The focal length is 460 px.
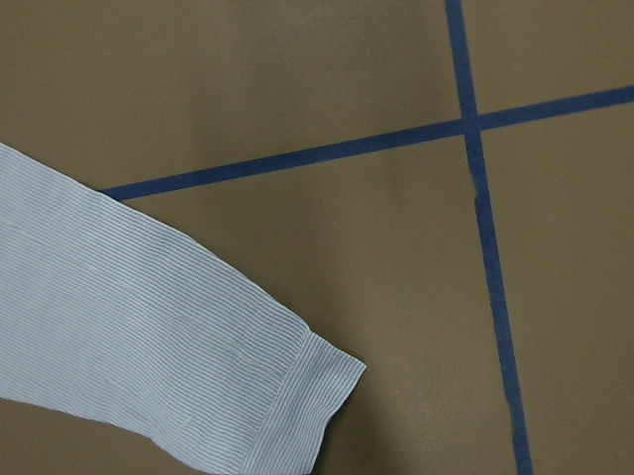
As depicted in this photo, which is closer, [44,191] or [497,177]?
[497,177]

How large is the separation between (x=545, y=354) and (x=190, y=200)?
0.828 ft

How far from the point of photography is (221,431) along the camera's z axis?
308mm

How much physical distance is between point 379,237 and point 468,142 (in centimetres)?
8.2

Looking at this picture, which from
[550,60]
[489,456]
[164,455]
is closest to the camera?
[550,60]

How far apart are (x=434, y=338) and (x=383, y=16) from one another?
0.208m

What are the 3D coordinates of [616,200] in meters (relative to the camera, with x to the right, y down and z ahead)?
(0.184, -0.022, 0.282)

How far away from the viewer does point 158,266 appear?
31.0cm

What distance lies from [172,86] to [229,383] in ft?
0.659

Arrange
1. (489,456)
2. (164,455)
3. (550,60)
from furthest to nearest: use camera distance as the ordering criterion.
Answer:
1. (164,455)
2. (489,456)
3. (550,60)

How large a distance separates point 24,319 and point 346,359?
0.230 m

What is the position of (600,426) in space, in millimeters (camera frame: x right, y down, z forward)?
(182, 123, 294)

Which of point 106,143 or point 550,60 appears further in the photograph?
point 106,143

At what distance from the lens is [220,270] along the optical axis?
1.004 feet

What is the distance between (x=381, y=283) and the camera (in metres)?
0.300

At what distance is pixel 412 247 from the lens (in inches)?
11.64

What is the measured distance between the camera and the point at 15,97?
1.027ft

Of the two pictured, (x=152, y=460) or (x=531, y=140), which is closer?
(x=531, y=140)

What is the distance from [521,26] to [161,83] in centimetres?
23.0

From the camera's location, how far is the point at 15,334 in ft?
1.071

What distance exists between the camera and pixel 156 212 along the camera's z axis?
1.020 ft

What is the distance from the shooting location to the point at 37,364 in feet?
1.067

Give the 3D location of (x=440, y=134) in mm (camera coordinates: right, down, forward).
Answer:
(77, -64, 288)
